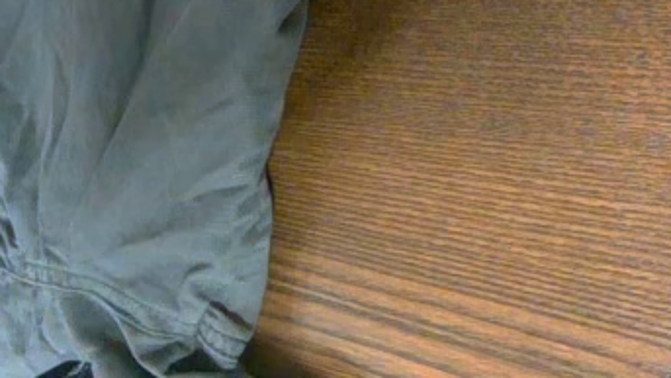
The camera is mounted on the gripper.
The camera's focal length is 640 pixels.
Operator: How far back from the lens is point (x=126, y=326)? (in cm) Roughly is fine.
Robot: around 27 cm
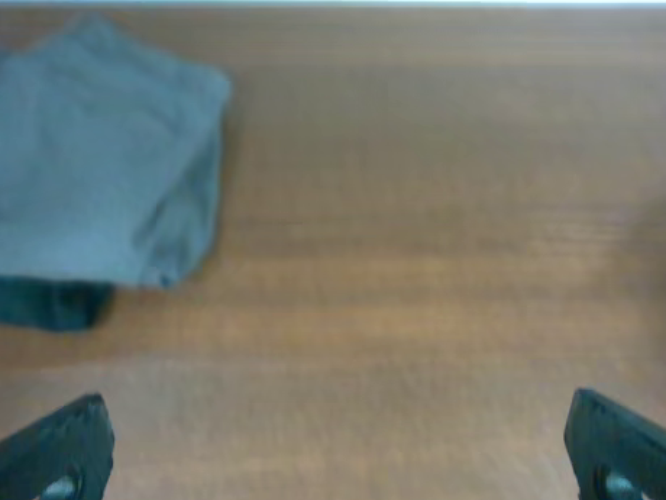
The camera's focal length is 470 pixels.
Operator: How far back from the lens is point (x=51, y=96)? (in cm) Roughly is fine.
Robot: around 40 cm
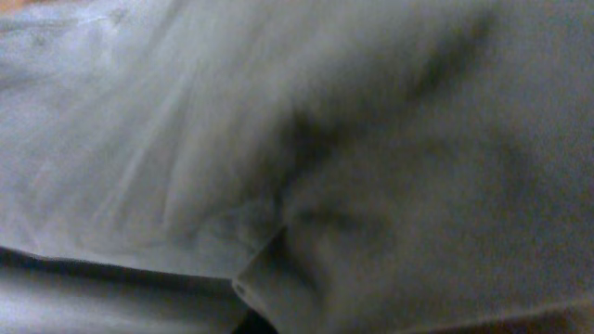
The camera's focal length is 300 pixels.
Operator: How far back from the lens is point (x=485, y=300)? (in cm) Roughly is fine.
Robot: around 8 cm
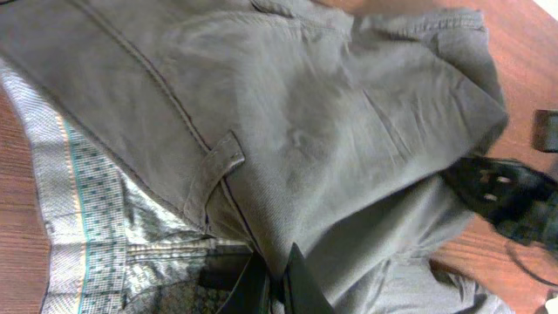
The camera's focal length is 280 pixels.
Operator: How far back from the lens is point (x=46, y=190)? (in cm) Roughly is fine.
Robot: around 19 cm
